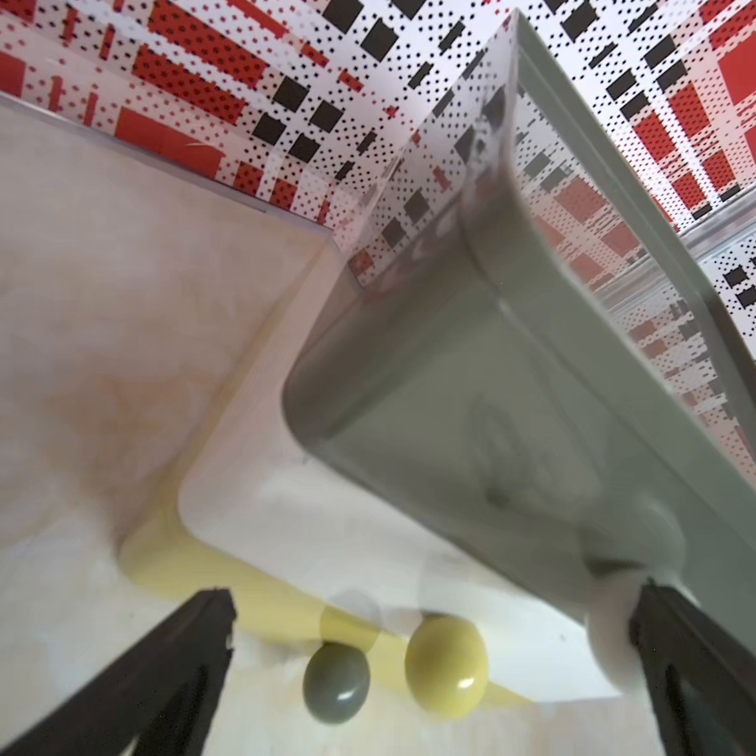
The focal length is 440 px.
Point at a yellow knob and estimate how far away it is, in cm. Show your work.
Pixel: (445, 665)
Endpoints: (405, 666), (489, 666)
Size in the image = 489 - 405 = 84 px
Real size ~ 2.9 cm
Distance = focal length * real size / size in the image = 440 * 2.9 / 84 = 15.2 cm
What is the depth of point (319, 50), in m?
0.297
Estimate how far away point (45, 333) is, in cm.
20.2
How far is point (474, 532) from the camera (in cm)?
11.2
